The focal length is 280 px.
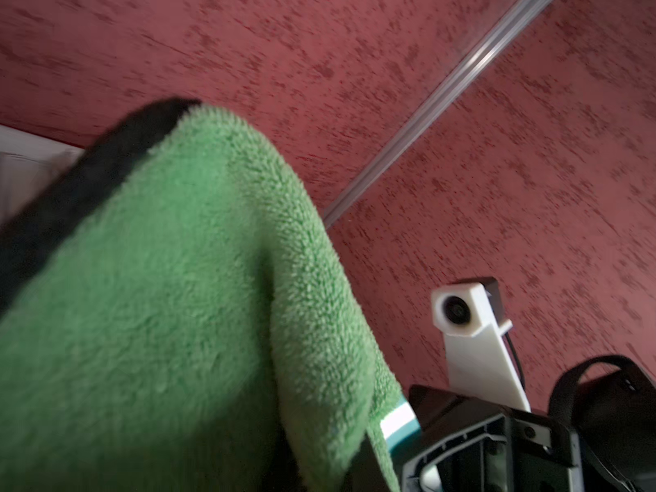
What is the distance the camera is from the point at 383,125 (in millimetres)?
626

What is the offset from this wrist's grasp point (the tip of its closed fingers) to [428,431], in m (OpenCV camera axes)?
(0.057, 0.046, 0.058)

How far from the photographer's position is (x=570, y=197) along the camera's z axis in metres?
0.554

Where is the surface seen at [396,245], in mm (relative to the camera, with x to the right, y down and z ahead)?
(187, -2, 753)

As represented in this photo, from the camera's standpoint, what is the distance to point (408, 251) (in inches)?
28.97

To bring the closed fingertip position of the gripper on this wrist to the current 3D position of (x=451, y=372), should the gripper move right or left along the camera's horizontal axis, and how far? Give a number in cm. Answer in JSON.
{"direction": "right", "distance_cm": 9.5}

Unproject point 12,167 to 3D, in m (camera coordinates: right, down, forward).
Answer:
(-0.283, -0.066, 0.242)

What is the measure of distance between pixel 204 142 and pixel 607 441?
28.9 centimetres

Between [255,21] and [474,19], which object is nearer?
[255,21]

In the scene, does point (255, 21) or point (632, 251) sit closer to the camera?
point (255, 21)

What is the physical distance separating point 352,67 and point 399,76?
13.1cm

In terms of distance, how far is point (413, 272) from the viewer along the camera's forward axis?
736mm

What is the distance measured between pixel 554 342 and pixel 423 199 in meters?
0.399

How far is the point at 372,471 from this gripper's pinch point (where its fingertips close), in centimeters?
3.6

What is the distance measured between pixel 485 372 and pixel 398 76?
491 millimetres

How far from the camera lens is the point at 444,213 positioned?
68.1 centimetres

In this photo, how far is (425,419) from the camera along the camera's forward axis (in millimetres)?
165

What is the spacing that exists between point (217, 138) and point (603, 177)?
72.4 cm

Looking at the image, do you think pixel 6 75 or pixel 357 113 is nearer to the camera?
pixel 6 75

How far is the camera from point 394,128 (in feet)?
2.191

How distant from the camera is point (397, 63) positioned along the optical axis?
0.478m

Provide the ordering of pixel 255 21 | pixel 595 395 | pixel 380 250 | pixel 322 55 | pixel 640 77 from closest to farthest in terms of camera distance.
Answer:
1. pixel 595 395
2. pixel 255 21
3. pixel 322 55
4. pixel 640 77
5. pixel 380 250

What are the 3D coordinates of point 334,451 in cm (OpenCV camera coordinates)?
(0.1, 4.0, 5.7)

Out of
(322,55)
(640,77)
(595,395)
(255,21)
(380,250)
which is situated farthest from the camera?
(380,250)

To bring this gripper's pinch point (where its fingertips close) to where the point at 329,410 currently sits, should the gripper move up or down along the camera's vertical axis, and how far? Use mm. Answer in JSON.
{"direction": "up", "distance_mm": 17}

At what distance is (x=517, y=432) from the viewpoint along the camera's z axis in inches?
6.67

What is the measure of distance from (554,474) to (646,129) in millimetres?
634
